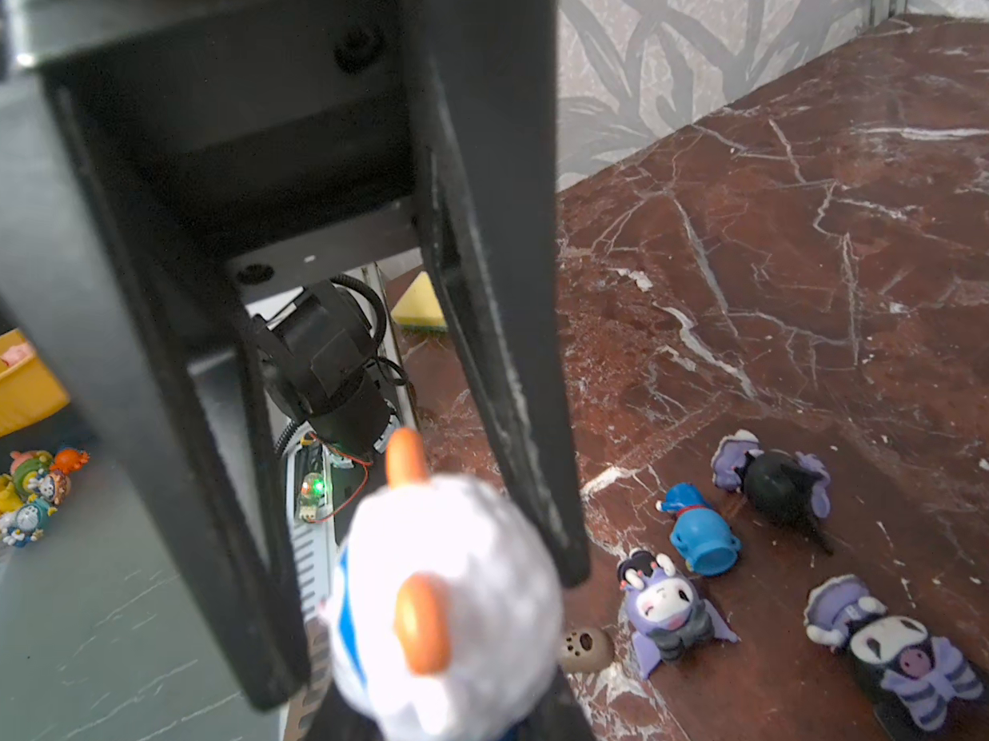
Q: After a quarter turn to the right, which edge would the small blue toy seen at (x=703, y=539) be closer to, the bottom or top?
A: bottom
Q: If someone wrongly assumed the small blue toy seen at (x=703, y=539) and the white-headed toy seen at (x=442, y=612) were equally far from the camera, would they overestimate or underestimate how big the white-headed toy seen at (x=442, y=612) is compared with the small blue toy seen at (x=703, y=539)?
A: overestimate
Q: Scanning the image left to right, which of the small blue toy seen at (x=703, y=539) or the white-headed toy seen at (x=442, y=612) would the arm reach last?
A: the small blue toy
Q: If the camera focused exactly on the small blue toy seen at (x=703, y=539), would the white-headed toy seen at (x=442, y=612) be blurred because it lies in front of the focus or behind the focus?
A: in front of the focus
